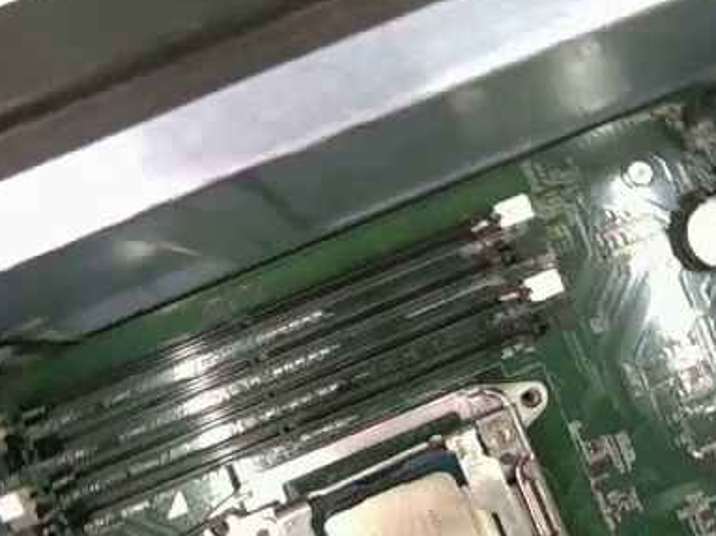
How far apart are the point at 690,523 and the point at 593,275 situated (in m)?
0.077

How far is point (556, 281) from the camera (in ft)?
0.635

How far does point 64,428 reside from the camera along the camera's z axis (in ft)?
0.680

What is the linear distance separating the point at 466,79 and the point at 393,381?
0.153 m

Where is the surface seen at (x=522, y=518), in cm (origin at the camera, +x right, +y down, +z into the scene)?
(4.6, 6.9, 19.8)

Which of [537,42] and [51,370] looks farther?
[51,370]

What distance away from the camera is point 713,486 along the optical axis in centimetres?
20.2

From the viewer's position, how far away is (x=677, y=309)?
205 millimetres

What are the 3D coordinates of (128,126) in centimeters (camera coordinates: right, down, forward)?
(-1.8, -1.1, 6.0)

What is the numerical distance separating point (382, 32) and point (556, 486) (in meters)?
0.174

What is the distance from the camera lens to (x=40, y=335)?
0.208 m

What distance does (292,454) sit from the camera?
0.207 m

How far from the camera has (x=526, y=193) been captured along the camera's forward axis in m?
0.207

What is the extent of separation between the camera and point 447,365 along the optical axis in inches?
8.07

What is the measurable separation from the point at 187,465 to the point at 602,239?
0.437 ft

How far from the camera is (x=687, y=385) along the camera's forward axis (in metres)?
0.204

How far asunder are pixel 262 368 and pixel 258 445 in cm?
2.2

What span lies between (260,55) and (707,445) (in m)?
0.192

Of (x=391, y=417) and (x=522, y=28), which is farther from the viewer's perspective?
(x=391, y=417)

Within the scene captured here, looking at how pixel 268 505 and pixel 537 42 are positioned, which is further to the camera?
pixel 268 505

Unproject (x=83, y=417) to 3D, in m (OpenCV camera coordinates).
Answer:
(-0.076, 0.042, 0.208)
